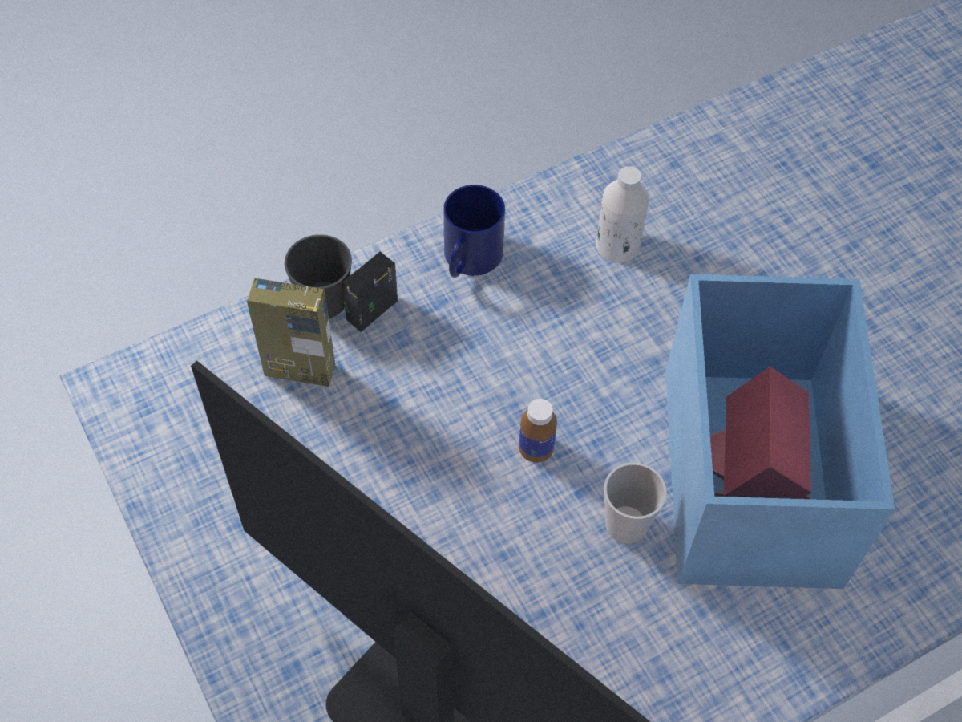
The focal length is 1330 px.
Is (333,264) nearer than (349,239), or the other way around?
(333,264)

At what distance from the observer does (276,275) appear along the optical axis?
9.794 ft

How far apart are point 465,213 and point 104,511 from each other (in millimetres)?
1222

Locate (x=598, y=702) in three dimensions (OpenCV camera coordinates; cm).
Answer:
(9.6, 27.9, 108.4)

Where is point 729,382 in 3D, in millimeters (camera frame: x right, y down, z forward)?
(326, 28, 1743)

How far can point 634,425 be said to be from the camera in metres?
1.709

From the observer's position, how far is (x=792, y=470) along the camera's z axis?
59.48 inches

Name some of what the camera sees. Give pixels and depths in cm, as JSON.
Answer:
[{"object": "box", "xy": [292, 331], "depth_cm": 163.3}]

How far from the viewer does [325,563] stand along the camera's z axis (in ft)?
4.521

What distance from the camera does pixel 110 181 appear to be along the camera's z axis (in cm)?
312.1

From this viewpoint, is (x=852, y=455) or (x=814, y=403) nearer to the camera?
(x=852, y=455)

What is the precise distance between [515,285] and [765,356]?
354 millimetres

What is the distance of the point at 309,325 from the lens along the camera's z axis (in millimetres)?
1613

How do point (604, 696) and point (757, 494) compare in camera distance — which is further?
point (757, 494)

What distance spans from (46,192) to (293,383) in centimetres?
162.4

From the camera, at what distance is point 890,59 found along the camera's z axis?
206.1cm

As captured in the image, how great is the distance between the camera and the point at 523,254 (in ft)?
6.074

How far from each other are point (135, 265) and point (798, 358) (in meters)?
1.767
